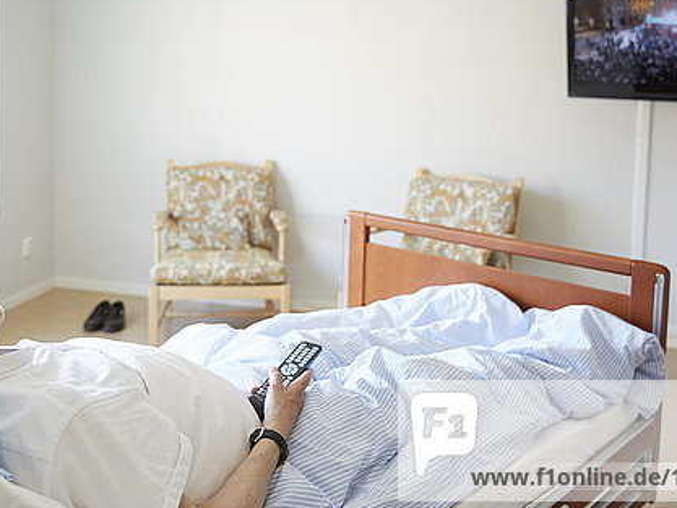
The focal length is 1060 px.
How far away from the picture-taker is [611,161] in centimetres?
497

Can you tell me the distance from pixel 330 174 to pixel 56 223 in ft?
5.12

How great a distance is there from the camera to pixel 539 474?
7.19 ft

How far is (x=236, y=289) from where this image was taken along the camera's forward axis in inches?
186

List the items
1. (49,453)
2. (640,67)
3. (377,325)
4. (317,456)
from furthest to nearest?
(640,67)
(377,325)
(317,456)
(49,453)

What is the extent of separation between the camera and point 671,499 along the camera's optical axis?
3.37 m

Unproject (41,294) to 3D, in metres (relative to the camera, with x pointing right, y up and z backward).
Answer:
(-1.58, -0.22, -5.59)

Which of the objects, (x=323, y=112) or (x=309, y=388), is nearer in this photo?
(x=309, y=388)

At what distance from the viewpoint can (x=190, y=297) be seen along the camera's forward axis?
4708 mm

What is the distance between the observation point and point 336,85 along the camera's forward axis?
5.29m

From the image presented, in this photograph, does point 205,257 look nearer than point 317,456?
No

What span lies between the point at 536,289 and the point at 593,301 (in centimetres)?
17

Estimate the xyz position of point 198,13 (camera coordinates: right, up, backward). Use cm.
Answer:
(-71, 123, -542)

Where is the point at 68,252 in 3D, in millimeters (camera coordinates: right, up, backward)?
(-1472, 9, -5750)

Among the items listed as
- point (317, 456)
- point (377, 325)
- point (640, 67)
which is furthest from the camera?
point (640, 67)

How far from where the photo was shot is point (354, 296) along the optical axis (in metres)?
3.37

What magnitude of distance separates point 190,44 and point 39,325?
1.63m

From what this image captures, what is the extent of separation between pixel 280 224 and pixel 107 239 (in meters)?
1.16

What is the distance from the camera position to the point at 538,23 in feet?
16.4

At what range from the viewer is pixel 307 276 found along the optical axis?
5485mm

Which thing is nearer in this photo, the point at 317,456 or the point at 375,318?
the point at 317,456

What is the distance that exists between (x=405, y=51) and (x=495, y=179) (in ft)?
2.50

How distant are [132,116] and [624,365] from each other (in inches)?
143
